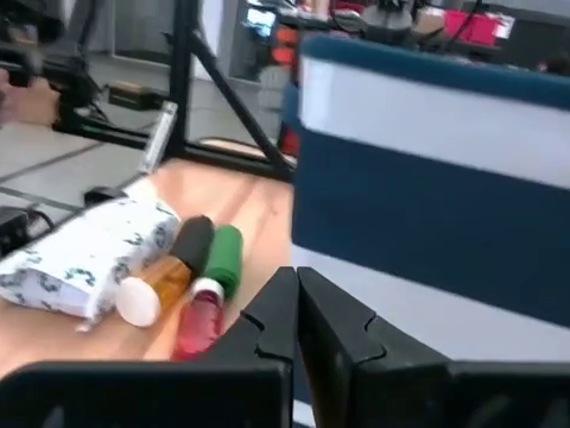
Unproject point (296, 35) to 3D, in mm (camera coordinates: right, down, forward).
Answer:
(64, -1093, 2358)

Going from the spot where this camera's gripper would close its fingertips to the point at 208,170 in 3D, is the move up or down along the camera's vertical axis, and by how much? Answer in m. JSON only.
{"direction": "up", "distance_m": 0.102}

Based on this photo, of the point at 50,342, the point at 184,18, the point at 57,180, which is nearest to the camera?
the point at 50,342

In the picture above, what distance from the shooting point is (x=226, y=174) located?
0.73 meters

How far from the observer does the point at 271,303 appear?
0.258ft

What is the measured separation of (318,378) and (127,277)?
0.992 feet

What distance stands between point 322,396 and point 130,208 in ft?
1.32

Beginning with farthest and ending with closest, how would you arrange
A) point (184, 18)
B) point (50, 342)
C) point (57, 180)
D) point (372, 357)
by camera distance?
1. point (57, 180)
2. point (184, 18)
3. point (50, 342)
4. point (372, 357)

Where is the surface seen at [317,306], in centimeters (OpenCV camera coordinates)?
(0.7, 1.9, 8.0)

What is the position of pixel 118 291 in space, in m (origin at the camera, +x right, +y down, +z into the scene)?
(-0.147, 0.069, 0.327)

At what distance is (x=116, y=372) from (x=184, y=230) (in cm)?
42.5

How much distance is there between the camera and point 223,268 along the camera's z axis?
0.39m

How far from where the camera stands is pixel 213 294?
14.31 inches

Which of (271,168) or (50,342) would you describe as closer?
(50,342)

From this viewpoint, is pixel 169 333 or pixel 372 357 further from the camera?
pixel 169 333

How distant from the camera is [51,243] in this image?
0.34 meters

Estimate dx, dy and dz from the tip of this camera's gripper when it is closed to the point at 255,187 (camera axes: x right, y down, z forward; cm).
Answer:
(-5.6, -6.7, 57.9)

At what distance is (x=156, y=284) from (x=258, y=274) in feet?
0.45

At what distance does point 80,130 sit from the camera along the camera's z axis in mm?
772

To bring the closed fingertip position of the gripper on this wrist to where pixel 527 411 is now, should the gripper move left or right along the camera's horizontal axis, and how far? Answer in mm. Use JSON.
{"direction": "right", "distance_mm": 21}

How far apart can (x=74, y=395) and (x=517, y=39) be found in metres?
4.03

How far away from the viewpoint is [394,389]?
0.154ft

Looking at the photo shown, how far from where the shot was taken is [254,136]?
0.75m

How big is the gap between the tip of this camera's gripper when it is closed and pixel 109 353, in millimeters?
263

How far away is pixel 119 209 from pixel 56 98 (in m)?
0.49

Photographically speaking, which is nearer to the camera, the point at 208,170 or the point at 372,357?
the point at 372,357

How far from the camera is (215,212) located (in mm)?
573
